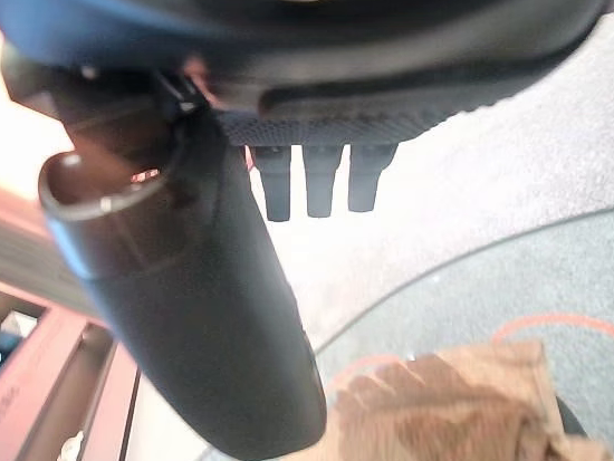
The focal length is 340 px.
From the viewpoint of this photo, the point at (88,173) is 60 mm away.
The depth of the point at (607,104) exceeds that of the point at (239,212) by 547 mm.
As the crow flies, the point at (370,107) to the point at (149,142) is 41 mm.
